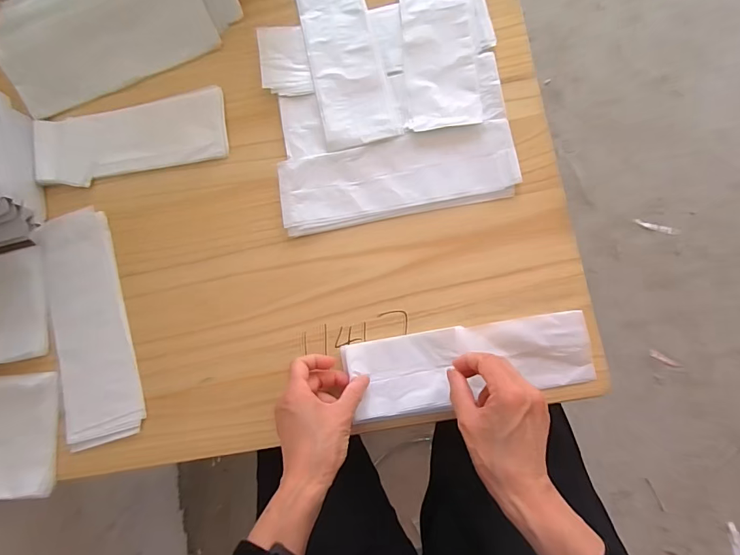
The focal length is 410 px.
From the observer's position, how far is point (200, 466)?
0.911m

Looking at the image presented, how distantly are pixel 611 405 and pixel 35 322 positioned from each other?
0.977 m

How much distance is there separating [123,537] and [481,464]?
0.740m

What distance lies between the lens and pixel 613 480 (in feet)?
2.678

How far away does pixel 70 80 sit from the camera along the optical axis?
493 mm

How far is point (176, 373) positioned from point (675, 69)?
1114mm

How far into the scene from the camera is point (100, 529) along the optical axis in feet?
2.261

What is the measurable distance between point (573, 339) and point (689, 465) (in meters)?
0.674

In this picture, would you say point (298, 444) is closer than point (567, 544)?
No

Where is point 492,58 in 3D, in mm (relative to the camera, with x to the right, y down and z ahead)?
(136, -245, 460)

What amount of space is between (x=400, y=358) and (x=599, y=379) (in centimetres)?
20.4

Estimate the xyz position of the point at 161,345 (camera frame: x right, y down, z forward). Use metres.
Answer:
(-0.238, 0.077, 0.470)

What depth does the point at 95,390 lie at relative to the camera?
45.8 centimetres

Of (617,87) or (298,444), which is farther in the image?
(617,87)

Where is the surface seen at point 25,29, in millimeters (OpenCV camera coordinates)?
(-386, -278, 461)

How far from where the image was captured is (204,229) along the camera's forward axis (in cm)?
48.3

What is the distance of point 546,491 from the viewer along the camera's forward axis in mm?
314

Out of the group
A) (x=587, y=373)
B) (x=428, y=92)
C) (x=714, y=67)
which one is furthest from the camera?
(x=714, y=67)

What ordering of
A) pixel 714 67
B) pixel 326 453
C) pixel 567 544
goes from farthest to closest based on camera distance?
1. pixel 714 67
2. pixel 326 453
3. pixel 567 544

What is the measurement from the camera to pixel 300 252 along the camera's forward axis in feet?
1.533

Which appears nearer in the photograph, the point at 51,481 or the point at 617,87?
the point at 51,481

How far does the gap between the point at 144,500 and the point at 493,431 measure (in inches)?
30.35

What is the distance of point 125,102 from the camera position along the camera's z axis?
0.488m
